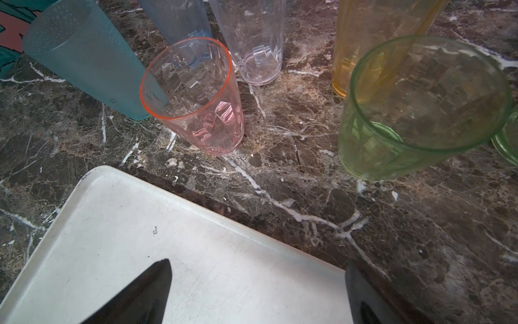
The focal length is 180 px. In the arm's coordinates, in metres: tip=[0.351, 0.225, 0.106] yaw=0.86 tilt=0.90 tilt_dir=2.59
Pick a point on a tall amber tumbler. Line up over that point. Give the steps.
Tall amber tumbler: pixel (373, 22)
Where the gripper would land: (272, 262)
Gap right in the image ≈ 0.092 m
Gap up in the image ≈ 0.157 m
Image right, in the arm's axes = (cos(yaw), sin(yaw)) = (cos(0.86), sin(0.86)) = (0.652, 0.758)
Image up, in the arm's axes = (-sin(yaw), cos(yaw)) = (-0.758, 0.652)
Move = gap right × image right + gap up × image up = 0.092 × (0.652, 0.758) + 0.157 × (-0.758, 0.652) = (-0.059, 0.172) m
New position = tip + move = (0.351, 0.225) + (-0.059, 0.172) = (0.292, 0.397) m
Length of the move = √((-0.059)² + 0.172²) = 0.182 m
Lined up before the move (within 0.02 m)? 0.182 ≥ 0.02, so no
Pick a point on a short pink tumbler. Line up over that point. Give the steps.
Short pink tumbler: pixel (197, 111)
Where the gripper would land: (272, 262)
Gap right in the image ≈ -0.044 m
Gap up in the image ≈ 0.100 m
Image right, in the arm's axes = (cos(yaw), sin(yaw)) = (cos(0.86), sin(0.86)) = (0.652, 0.758)
Image up, in the arm's axes = (-sin(yaw), cos(yaw)) = (-0.758, 0.652)
Move = gap right × image right + gap up × image up = -0.044 × (0.652, 0.758) + 0.100 × (-0.758, 0.652) = (-0.104, 0.032) m
New position = tip + move = (0.351, 0.225) + (-0.104, 0.032) = (0.247, 0.257) m
Length of the move = √((-0.104)² + 0.032²) = 0.109 m
Lined up before the move (within 0.02 m)? 0.109 ≥ 0.02, so no
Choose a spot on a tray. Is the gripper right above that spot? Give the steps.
Tray: pixel (123, 224)
Where the gripper would land: (272, 262)
Gap right in the image ≈ -0.177 m
Gap up in the image ≈ 0.038 m
Image right, in the arm's axes = (cos(yaw), sin(yaw)) = (cos(0.86), sin(0.86)) = (0.652, 0.758)
Image up, in the arm's axes = (-sin(yaw), cos(yaw)) = (-0.758, 0.652)
Move = gap right × image right + gap up × image up = -0.177 × (0.652, 0.758) + 0.038 × (-0.758, 0.652) = (-0.144, -0.109) m
New position = tip + move = (0.351, 0.225) + (-0.144, -0.109) = (0.207, 0.116) m
Length of the move = √((-0.144)² + (-0.109)²) = 0.181 m
Lined up (within 0.02 m)? 0.181 ≥ 0.02, so no
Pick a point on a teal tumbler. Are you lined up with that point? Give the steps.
Teal tumbler: pixel (72, 39)
Where the gripper would land: (272, 262)
Gap right in the image ≈ -0.161 m
Gap up in the image ≈ 0.173 m
Image right, in the arm's axes = (cos(yaw), sin(yaw)) = (cos(0.86), sin(0.86)) = (0.652, 0.758)
Image up, in the arm's axes = (-sin(yaw), cos(yaw)) = (-0.758, 0.652)
Move = gap right × image right + gap up × image up = -0.161 × (0.652, 0.758) + 0.173 × (-0.758, 0.652) = (-0.236, -0.009) m
New position = tip + move = (0.351, 0.225) + (-0.236, -0.009) = (0.115, 0.216) m
Length of the move = √((-0.236)² + (-0.009)²) = 0.236 m
Lined up (within 0.02 m)? 0.236 ≥ 0.02, so no
